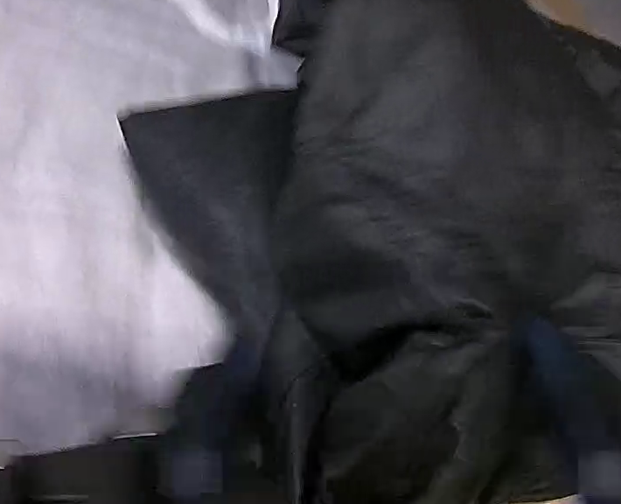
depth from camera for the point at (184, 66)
180 mm

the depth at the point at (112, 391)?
114 mm

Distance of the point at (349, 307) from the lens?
114 mm

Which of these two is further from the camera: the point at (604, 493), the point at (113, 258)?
the point at (113, 258)

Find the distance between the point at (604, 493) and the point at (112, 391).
99 mm

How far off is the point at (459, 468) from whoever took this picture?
100 mm

